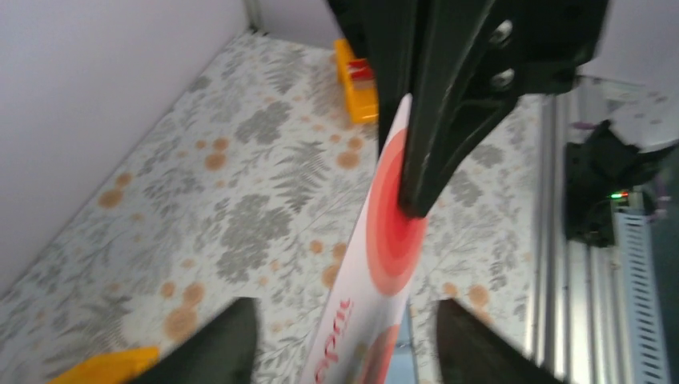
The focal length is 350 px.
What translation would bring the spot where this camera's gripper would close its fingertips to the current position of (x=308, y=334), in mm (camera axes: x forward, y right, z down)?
(362, -45, 156)

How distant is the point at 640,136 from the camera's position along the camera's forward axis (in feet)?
1.41

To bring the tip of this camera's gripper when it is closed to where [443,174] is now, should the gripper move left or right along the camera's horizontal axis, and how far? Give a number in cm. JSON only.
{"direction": "right", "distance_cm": 3.3}

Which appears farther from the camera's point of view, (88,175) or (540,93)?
(88,175)

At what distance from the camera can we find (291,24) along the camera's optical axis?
2.837ft

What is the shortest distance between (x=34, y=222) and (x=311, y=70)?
0.56m

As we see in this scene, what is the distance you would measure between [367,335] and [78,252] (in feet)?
1.97

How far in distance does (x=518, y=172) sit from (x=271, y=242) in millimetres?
436

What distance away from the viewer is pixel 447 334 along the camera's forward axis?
0.09 meters

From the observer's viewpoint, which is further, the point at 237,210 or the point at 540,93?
the point at 237,210

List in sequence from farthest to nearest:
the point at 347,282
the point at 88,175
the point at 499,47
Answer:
the point at 88,175
the point at 499,47
the point at 347,282

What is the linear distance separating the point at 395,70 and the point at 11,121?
55.6 cm

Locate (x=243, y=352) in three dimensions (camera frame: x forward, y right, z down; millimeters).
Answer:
(90, -25, 42)

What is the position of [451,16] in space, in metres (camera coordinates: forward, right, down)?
(0.101, 0.033, -0.052)

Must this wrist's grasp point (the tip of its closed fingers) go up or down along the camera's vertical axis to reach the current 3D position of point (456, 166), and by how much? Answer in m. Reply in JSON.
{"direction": "up", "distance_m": 0.044}

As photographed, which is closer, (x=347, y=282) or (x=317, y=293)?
(x=347, y=282)

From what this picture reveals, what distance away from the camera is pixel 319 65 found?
0.77m

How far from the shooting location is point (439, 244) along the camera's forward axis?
52.7 centimetres

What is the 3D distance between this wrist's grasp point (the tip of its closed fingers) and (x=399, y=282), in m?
0.03

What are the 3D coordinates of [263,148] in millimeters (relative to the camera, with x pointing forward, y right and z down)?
(637, -143, -78)

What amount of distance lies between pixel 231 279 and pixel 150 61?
1.404 feet

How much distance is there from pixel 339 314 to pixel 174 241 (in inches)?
20.52

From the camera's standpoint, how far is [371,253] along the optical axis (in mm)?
96

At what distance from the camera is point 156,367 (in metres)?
0.06

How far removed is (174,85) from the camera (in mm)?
699

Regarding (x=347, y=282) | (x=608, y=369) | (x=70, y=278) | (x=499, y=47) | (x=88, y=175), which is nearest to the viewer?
(x=347, y=282)

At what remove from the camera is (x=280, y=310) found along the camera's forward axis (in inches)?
18.73
